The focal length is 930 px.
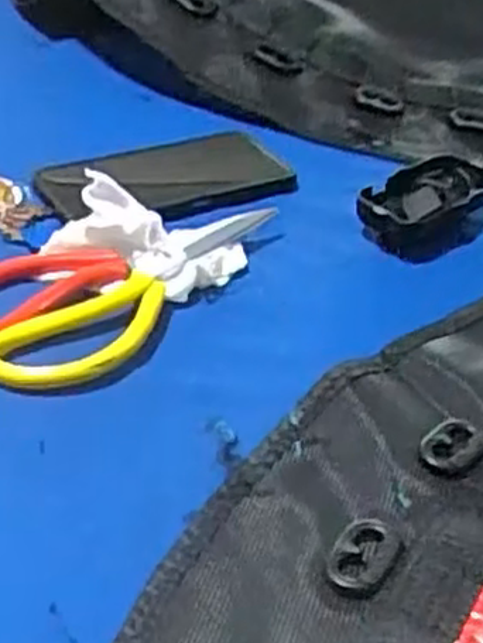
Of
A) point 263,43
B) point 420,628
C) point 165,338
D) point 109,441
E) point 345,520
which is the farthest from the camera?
point 263,43

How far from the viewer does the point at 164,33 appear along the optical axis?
0.791 meters

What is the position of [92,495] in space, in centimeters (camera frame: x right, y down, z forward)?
(-6.7, 7.8, 41.6)

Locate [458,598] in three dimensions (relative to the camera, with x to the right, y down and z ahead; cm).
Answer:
(9.0, 11.5, 37.3)

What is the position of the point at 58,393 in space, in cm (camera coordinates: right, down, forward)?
(-9.1, 3.7, 47.1)

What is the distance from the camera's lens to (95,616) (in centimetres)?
36.5

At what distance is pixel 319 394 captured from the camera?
471 mm

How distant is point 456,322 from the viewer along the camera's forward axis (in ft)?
1.766

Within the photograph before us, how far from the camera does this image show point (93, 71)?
2.617 ft

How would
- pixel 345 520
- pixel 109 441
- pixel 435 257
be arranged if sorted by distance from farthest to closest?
pixel 435 257
pixel 109 441
pixel 345 520

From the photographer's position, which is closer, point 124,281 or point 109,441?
point 109,441

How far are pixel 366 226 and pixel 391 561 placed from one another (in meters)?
0.275

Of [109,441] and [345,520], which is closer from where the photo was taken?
[345,520]

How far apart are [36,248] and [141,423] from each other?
164 mm

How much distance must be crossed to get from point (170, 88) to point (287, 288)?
0.977ft

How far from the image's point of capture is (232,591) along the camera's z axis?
37.4cm

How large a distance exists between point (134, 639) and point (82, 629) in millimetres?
22

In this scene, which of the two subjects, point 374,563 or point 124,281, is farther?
point 124,281

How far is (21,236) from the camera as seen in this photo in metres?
0.582

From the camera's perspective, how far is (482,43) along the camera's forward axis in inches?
36.40

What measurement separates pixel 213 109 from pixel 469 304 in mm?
319

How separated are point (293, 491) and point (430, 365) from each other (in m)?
0.123

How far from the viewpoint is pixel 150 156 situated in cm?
66.6
